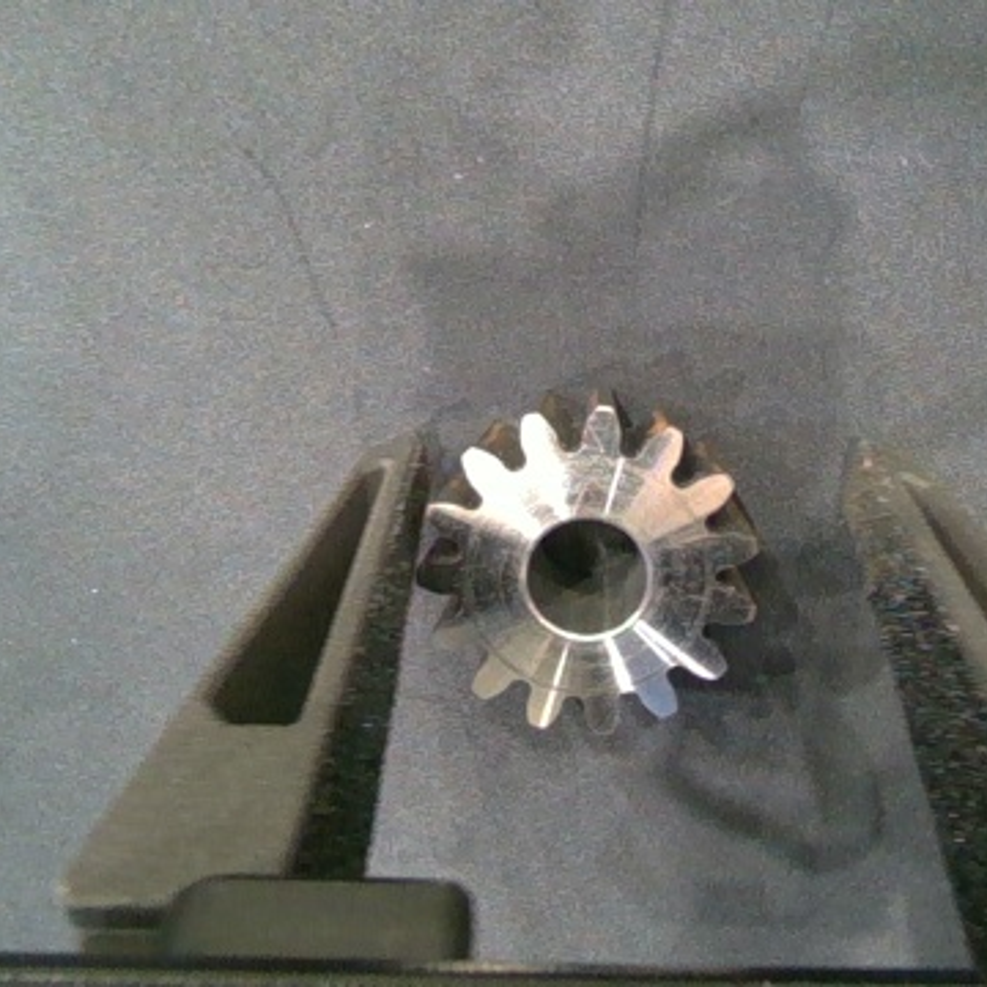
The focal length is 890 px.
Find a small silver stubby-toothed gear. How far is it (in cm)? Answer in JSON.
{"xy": [546, 593], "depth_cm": 11.5}
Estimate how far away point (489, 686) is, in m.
0.114
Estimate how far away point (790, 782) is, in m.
0.143
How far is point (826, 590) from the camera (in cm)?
13.6
